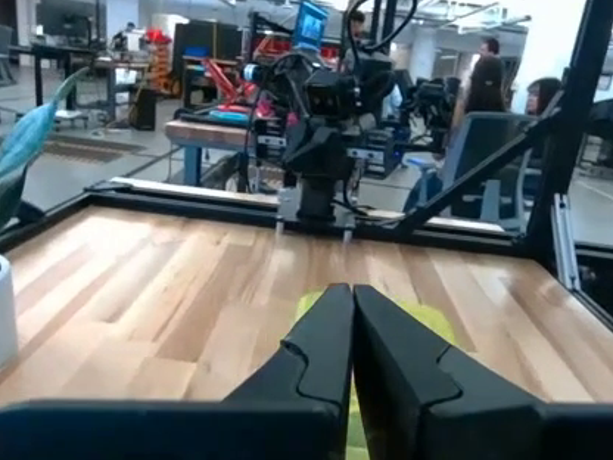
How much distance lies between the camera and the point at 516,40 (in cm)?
426.9

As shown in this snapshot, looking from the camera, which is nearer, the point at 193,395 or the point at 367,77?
the point at 193,395

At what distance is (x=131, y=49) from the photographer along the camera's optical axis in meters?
4.842

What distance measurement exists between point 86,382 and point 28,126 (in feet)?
0.647

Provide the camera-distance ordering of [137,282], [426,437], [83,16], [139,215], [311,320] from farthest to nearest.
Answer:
1. [83,16]
2. [139,215]
3. [137,282]
4. [311,320]
5. [426,437]

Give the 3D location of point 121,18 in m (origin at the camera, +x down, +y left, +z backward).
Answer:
(-2.153, 1.881, -4.846)

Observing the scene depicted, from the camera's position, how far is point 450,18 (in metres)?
4.300

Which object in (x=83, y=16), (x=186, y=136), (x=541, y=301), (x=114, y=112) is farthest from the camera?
(x=114, y=112)

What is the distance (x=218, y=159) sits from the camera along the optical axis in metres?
2.330

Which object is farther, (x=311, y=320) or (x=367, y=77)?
(x=367, y=77)

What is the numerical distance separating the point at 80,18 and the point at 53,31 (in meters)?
0.288

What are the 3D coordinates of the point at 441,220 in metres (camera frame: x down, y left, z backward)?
(-0.017, -0.242, -0.850)

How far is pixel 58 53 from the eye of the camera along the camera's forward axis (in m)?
4.687

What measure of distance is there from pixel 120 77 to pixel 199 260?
5213mm

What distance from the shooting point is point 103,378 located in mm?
376

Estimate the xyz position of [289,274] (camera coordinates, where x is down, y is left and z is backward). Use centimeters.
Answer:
(5.7, 2.1, -60.6)

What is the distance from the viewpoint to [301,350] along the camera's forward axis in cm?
7.3

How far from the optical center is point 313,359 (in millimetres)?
70

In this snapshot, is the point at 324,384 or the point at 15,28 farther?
the point at 15,28

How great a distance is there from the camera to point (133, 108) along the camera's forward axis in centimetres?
496.2

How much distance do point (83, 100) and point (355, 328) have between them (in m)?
5.912

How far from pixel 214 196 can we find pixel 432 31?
4170 millimetres

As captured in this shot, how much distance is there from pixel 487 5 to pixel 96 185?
14.429 feet
